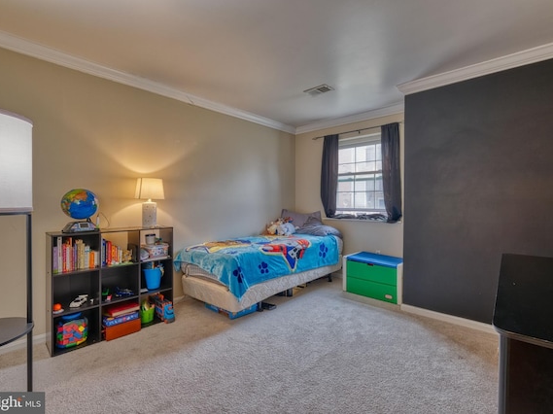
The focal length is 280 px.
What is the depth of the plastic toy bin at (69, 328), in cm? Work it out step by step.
Opposite edges: (71, 314), (71, 347)
Physical span ≈ 27.2 cm
Apparent span = 347 - 314 = 33 px
Depth = focal length * physical span / apparent span = 280 * 27.2 / 33 = 230.8 cm
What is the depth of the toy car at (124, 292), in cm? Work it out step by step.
Opposite edges: (114, 291), (135, 294)
Physical span ≈ 20.0 cm
Apparent span = sqrt((135 - 114)^2 + (294 - 291)^2) = 21 px
Depth = focal length * physical span / apparent span = 280 * 20.0 / 21 = 266.7 cm
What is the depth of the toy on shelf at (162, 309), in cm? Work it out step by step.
Opposite edges: (158, 292), (169, 323)
Physical span ≈ 32.2 cm
Apparent span = sqrt((169 - 158)^2 + (323 - 292)^2) = 33 px
Depth = focal length * physical span / apparent span = 280 * 32.2 / 33 = 273.2 cm
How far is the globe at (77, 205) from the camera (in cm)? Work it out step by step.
Opposite edges: (60, 204), (98, 204)
Physical span ≈ 31.6 cm
Apparent span = 98 - 60 = 38 px
Depth = focal length * physical span / apparent span = 280 * 31.6 / 38 = 232.8 cm
